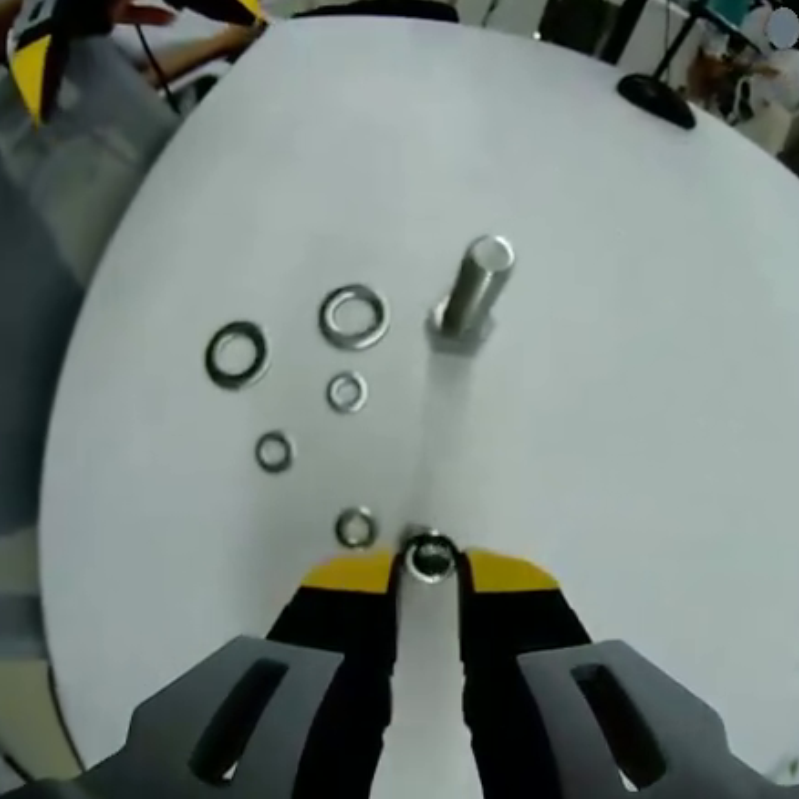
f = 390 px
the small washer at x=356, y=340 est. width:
1.3 inches
